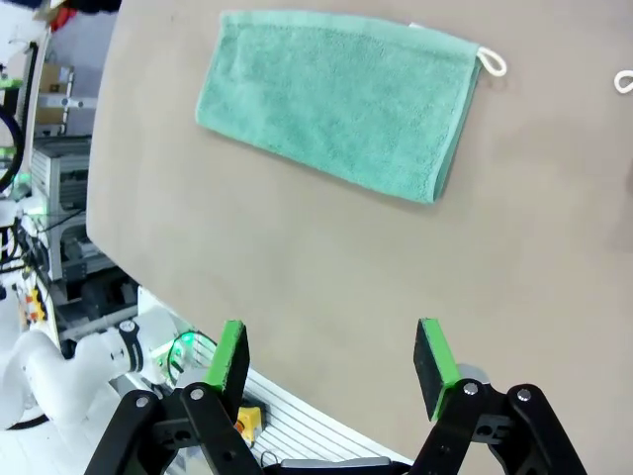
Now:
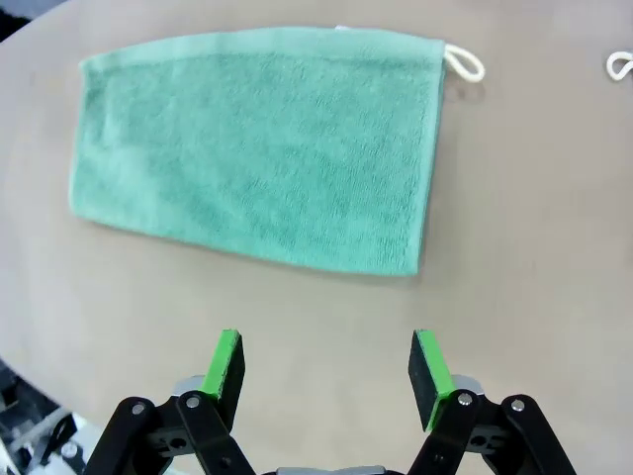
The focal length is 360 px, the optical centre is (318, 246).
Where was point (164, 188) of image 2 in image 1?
[272, 115]
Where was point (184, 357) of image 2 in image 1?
[255, 243]
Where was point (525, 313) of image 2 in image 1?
[511, 256]
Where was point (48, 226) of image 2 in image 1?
[171, 130]
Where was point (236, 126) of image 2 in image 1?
[331, 80]
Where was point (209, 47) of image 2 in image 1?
[320, 22]
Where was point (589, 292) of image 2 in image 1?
[567, 255]
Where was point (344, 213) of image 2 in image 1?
[392, 151]
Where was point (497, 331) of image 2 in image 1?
[487, 265]
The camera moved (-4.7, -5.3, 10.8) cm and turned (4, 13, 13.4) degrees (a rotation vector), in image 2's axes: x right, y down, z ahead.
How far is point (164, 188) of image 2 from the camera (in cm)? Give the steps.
In image 1: (272, 115)
Lens distortion: too large to triangulate
Depth: about 29.7 cm
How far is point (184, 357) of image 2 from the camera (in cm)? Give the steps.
In image 1: (255, 243)
Lens distortion: too large to triangulate
Depth: about 33.6 cm
